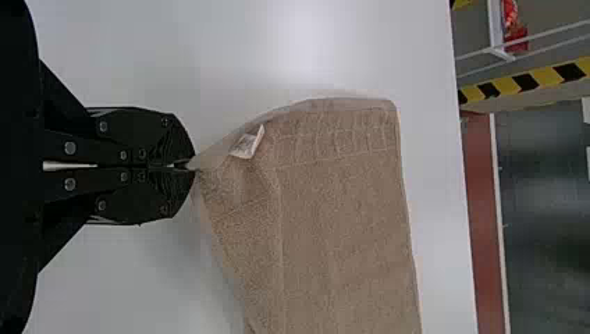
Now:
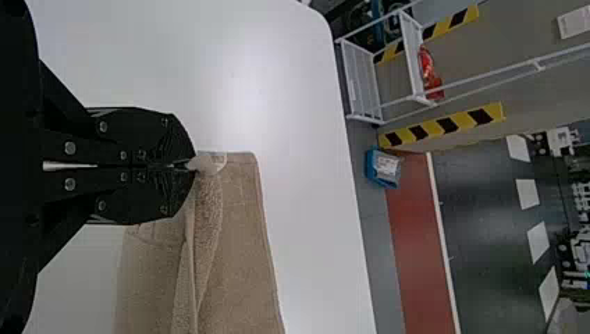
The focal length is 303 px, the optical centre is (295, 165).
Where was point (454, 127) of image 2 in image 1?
[534, 84]
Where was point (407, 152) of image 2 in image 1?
[469, 112]
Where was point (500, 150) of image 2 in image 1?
[571, 114]
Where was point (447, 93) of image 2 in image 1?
[531, 46]
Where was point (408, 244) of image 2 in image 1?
hidden
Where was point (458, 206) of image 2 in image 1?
[518, 173]
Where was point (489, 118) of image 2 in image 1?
[579, 74]
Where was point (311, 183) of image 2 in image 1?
[425, 132]
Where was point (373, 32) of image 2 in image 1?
out of view
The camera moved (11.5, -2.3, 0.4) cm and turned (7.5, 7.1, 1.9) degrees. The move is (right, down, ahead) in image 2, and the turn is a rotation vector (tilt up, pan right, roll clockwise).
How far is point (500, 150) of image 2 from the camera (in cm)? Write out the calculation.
In image 1: (571, 114)
Lens distortion: small
Without the rotation = (571, 114) rotated by (-7.5, -7.1, -1.9) degrees = (505, 150)
Disparity in x = 505 − 500 = 5 px, too small to triangulate
Estimated depth ≈ 491.9 cm
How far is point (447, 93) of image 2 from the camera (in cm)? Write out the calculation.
In image 1: (531, 46)
Lens distortion: small
Without the rotation = (531, 46) rotated by (-7.5, -7.1, -1.9) degrees = (465, 91)
Disparity in x = 465 − 447 = 18 px
Pixels from centre = 465 − 295 = 170 px
Depth = (focal length × move right − pixels from centre × move ahead) / disparity = (303 × 11.5 − 170 × 0.4) / 18 = (3484.5 − 68) / 18 = 3416.5 / 18 = 189.8 cm
